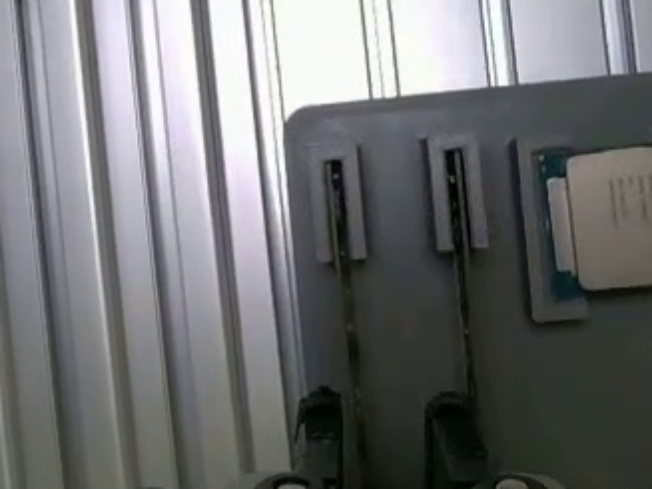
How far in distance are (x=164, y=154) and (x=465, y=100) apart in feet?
0.337

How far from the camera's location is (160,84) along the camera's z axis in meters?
0.265

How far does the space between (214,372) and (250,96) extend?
0.094 metres

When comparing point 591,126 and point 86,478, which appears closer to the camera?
point 591,126

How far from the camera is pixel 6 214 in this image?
0.881 ft

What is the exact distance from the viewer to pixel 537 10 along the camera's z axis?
0.843 ft

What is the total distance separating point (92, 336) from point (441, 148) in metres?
0.133

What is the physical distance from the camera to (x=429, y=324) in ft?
0.844

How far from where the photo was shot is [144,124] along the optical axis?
26.6 cm

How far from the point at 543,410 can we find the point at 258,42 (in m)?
0.153

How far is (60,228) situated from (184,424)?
0.079 metres

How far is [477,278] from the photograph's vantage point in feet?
0.839

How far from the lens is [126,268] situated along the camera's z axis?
10.55 inches

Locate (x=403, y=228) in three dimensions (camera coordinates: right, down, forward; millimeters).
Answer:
(25, -5, 256)

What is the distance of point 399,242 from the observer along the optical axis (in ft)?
0.841

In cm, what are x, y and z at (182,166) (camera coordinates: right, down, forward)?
(-4.9, -2.7, 26.5)

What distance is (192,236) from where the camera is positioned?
0.266 m

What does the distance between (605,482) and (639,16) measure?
152 mm

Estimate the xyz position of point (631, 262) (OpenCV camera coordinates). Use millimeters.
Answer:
(93, 5, 240)
